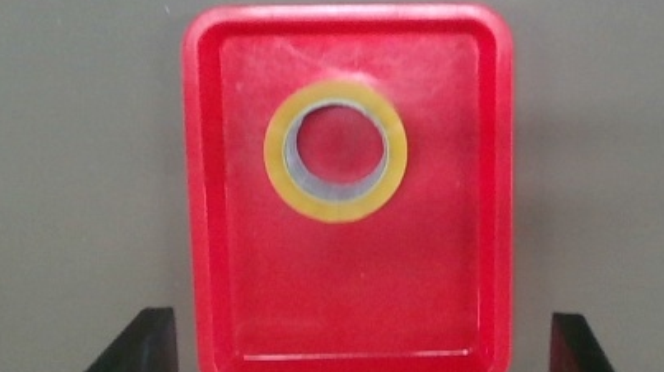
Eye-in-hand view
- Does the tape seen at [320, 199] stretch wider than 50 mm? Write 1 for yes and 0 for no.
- 1
